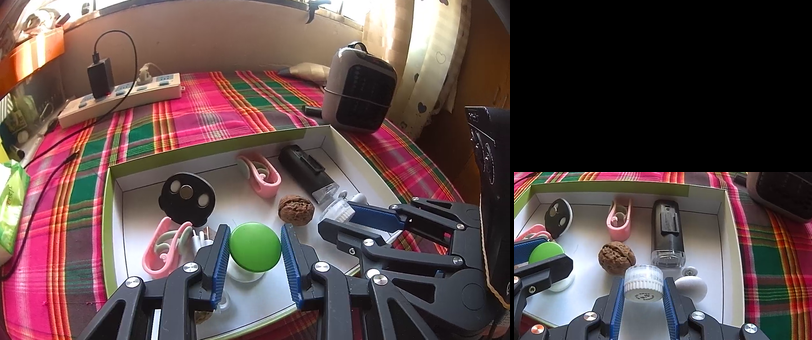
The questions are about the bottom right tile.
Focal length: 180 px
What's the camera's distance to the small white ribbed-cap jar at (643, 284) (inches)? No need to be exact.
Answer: Estimated at 4 in.
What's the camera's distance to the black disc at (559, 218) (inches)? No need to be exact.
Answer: Estimated at 7 in.
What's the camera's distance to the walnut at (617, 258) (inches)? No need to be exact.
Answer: Estimated at 5 in.
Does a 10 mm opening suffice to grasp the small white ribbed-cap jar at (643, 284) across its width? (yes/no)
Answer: no
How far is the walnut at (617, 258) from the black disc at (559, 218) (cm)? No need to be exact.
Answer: Just about 9 cm.
